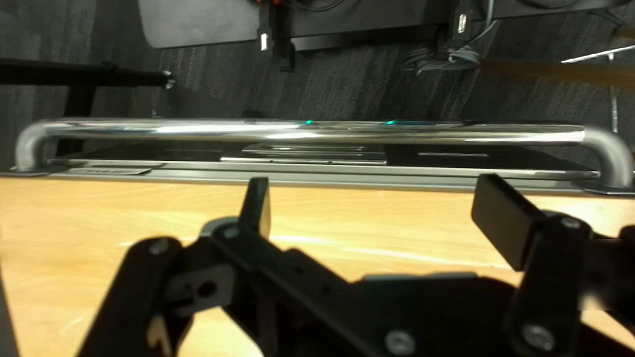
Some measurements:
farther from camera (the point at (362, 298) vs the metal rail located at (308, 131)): metal rail located at (308, 131)
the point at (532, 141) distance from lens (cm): 37
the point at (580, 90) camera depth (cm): 110
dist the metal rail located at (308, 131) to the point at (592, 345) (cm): 32
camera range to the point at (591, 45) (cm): 108
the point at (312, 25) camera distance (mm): 465
